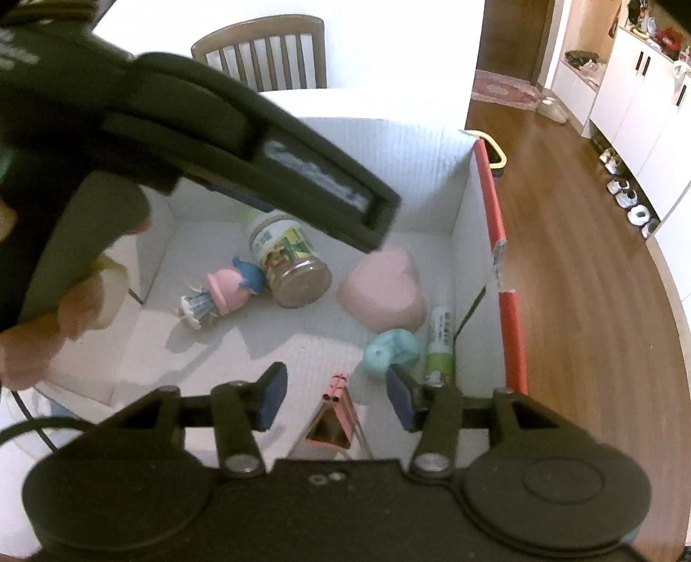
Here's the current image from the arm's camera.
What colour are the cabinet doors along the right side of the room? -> White
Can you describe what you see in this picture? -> A gripper is positioned over an open white box holding a few small items, including a jar, a figurine and a pink heart-shaped object, in a room with a wooden floor.
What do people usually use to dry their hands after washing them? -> A towel
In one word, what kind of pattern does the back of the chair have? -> Slatted
Please tell me the depth of the labelled jar @ <287, 259> as seen from the camera. -> 8.6 inches
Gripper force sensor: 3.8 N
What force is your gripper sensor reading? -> My gripper force sensor reads 3.8 N.
What's the range from the camera to the spot at pixel <399, 192>? -> 9.5 inches
Give the depth of the spot @ <391, 352> relative to the camera. -> 8.0 inches
